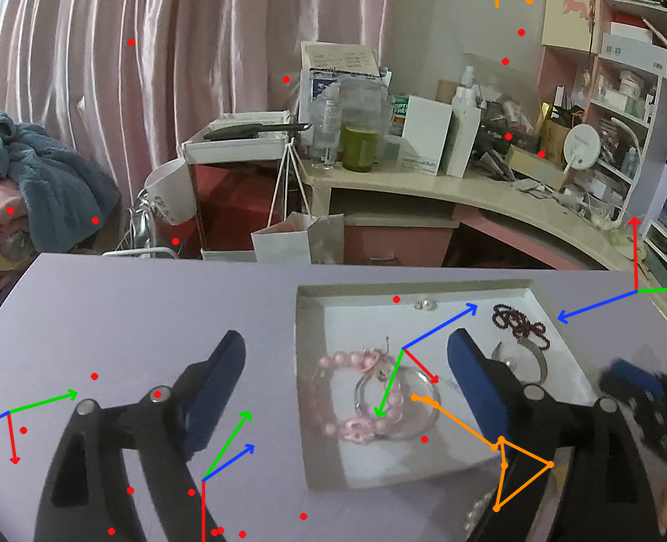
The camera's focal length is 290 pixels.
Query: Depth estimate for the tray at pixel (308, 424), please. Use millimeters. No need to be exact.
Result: ~199 millimetres.
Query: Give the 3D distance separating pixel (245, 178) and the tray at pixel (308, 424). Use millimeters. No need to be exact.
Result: ~632 millimetres.
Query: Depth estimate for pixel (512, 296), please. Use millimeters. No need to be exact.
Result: ~326 millimetres.
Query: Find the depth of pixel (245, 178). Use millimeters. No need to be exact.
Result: ~687 millimetres.
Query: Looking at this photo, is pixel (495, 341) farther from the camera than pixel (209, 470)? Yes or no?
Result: Yes.
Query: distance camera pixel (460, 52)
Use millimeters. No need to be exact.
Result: ~744 millimetres.
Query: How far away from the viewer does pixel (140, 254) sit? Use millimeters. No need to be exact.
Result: ~646 millimetres.
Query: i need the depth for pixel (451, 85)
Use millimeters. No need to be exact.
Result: ~794 millimetres.
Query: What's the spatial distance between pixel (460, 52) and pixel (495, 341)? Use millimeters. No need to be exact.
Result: ~1000 millimetres.
